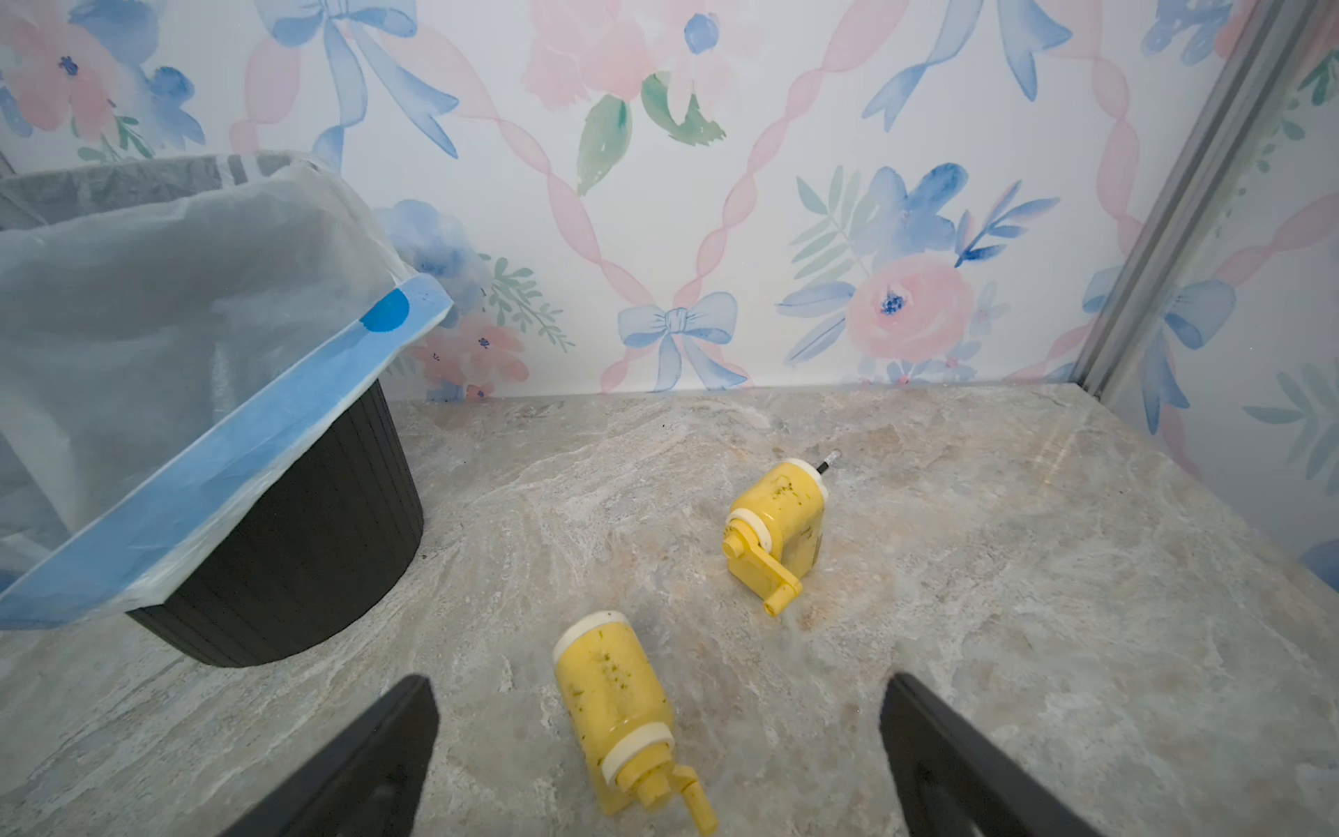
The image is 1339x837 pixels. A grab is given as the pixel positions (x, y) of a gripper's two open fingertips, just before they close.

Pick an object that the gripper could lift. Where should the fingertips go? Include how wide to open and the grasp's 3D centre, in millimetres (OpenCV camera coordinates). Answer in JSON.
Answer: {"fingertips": [[716, 525], [834, 520]], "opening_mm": 85, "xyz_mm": [83, 65, 337]}

